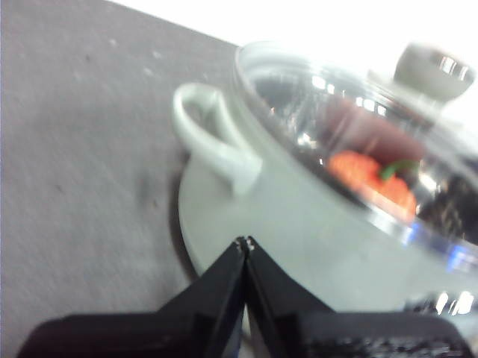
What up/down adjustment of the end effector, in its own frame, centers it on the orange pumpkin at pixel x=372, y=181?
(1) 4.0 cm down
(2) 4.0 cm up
1
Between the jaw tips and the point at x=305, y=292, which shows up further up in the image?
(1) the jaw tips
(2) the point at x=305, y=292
1
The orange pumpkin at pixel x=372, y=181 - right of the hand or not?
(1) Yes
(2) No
1
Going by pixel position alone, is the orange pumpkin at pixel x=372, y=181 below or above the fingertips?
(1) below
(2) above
2
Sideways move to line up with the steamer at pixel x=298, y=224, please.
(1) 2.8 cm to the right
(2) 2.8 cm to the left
1
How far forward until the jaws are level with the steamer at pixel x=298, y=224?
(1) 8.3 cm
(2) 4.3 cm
2
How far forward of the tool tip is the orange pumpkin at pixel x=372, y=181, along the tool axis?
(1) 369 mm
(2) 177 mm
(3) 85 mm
2
